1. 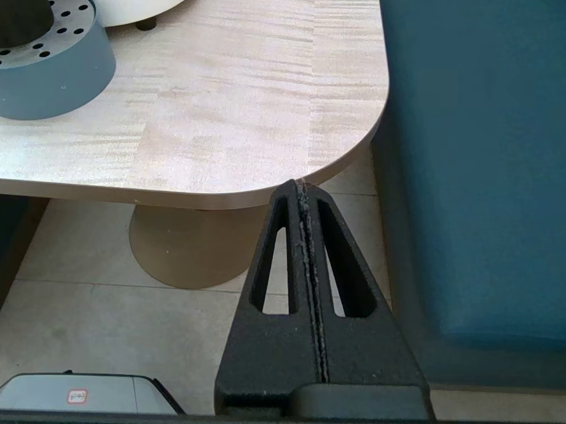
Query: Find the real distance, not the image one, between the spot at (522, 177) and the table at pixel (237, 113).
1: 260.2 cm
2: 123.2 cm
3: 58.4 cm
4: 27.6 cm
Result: 3
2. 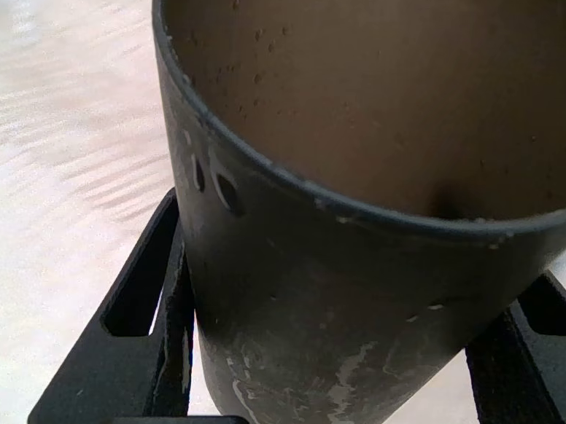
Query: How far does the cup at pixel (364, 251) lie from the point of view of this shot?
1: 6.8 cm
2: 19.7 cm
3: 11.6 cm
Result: 1
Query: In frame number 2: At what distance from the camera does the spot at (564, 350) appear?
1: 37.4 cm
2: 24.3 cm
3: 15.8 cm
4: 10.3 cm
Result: 4
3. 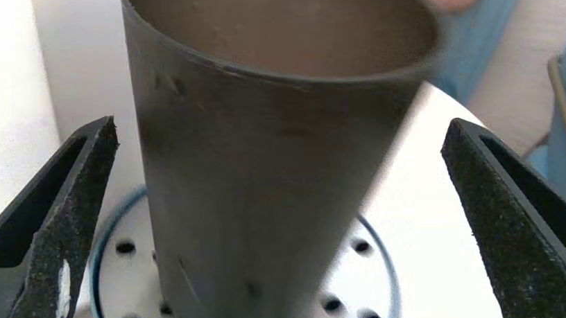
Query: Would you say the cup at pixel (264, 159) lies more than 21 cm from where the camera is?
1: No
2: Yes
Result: 1
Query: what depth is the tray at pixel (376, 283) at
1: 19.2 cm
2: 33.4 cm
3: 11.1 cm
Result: 1
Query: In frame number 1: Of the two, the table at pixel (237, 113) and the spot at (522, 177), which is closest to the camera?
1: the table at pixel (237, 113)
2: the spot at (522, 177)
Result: 1
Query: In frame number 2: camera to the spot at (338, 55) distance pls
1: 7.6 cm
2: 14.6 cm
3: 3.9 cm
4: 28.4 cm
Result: 2
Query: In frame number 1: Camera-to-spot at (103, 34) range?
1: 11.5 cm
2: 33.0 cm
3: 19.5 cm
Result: 2
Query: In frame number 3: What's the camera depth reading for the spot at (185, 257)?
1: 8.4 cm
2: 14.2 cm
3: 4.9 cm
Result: 2
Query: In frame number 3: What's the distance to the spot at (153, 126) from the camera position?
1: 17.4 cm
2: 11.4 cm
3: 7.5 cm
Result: 2
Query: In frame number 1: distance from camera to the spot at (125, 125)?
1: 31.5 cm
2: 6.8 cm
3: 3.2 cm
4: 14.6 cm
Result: 1
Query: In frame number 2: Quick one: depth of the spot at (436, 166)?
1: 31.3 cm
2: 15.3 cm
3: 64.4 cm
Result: 2
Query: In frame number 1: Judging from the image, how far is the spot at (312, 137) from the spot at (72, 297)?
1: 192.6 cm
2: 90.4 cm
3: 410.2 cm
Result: 2
